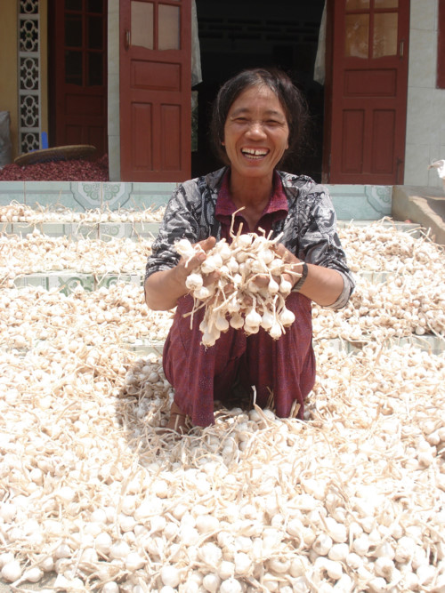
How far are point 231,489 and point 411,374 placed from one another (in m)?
0.97

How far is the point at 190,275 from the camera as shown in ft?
4.13

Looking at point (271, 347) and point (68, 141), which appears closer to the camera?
point (271, 347)

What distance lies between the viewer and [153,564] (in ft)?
3.53

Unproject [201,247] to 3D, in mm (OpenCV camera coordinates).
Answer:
(-49, -114, 1276)

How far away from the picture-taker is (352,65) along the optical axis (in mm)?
4539

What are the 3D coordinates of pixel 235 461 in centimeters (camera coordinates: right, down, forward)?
(3, 40, 134)

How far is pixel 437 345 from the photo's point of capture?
2250 mm

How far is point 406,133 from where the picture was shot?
4.71 m

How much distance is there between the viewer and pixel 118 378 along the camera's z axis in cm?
194

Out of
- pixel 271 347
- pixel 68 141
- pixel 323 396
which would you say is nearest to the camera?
pixel 271 347

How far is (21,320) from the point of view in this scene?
227cm

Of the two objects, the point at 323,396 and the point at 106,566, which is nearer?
the point at 106,566

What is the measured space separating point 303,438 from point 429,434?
35 centimetres

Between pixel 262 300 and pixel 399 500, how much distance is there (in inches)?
21.7

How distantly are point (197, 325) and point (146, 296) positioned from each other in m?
0.18

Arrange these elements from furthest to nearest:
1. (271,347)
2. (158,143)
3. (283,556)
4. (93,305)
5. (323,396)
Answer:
(158,143)
(93,305)
(323,396)
(271,347)
(283,556)

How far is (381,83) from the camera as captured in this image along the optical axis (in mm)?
4578

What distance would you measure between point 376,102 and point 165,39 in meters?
1.81

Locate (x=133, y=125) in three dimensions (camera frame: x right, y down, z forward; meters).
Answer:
(-0.71, -1.37, 4.37)

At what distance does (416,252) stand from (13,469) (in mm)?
2251

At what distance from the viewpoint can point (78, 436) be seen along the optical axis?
4.93 ft

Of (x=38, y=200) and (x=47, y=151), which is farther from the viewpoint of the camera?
(x=47, y=151)
